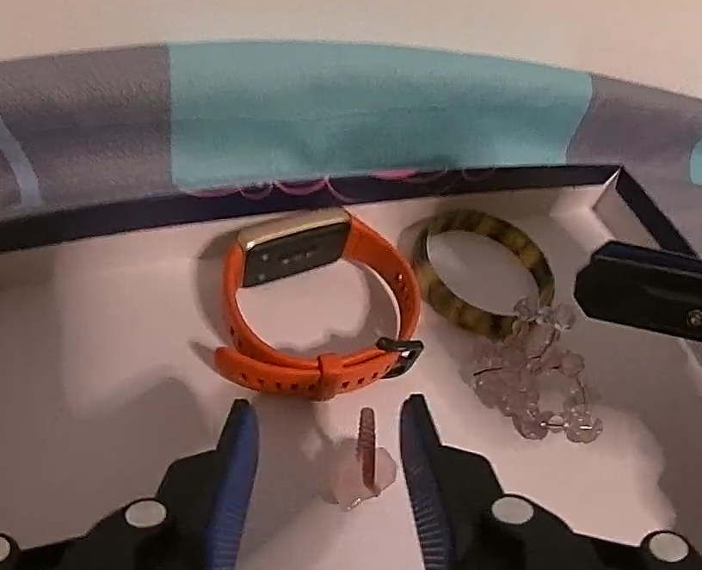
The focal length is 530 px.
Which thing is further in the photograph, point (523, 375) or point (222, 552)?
point (523, 375)

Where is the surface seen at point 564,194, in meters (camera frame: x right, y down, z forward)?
(0.108, -0.045, 0.248)

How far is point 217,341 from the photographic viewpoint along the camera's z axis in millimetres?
168

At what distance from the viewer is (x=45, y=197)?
0.22 meters

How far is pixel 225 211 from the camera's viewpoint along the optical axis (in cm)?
17.9

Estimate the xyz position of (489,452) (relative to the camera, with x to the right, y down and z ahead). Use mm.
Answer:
(46, 55, 164)

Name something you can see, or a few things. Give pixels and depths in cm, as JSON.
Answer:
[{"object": "tray", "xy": [49, 377], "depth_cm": 14.5}, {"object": "pink hair clip", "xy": [363, 468], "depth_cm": 14.6}]

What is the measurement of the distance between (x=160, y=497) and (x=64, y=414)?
0.258 feet

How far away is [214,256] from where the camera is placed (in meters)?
0.19

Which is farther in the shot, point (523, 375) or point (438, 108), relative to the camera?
point (438, 108)

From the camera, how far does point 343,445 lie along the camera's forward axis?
0.507ft

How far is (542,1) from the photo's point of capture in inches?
10.19

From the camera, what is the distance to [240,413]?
0.358 ft

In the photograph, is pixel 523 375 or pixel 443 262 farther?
pixel 443 262

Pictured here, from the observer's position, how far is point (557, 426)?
175mm

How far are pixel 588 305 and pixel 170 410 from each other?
129 mm

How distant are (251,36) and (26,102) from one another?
0.353ft

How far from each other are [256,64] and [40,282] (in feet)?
0.44
